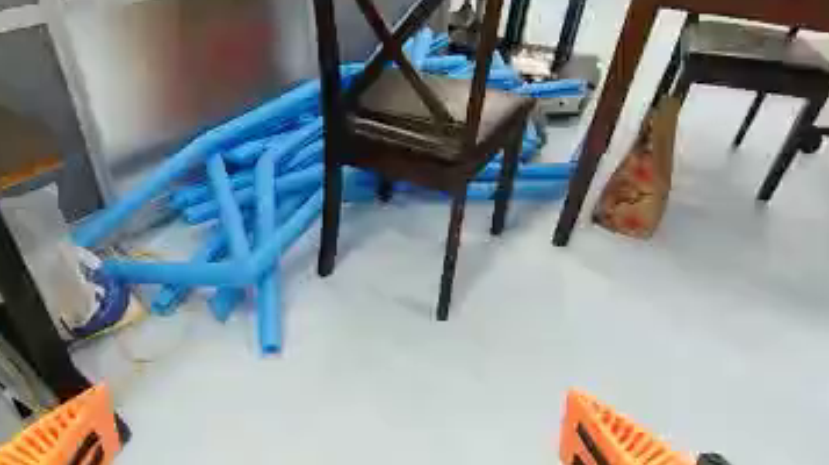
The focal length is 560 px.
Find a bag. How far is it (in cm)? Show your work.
Pixel: (635, 196)
Endpoints: (620, 231), (682, 96)
Span in pixels = √((682 − 620)² + (231 − 96)²) = 149 px
Physical span ≈ 48.2 cm
Depth = focal length × physical span ÷ span in pixels = 560 × 48.2 ÷ 149 = 181.2 cm
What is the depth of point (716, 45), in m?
1.77
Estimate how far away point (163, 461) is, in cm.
112.2
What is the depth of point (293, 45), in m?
1.79
